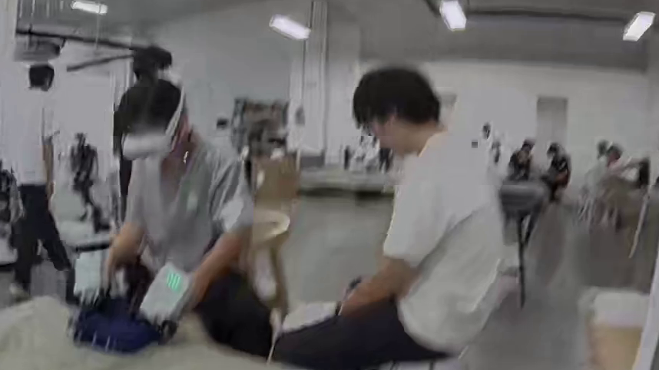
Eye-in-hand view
- I'd like the real length of the shirt at <444, 232>, please.
A. 38.0 centimeters
B. 26.5 centimeters
C. 54.7 centimeters
- C
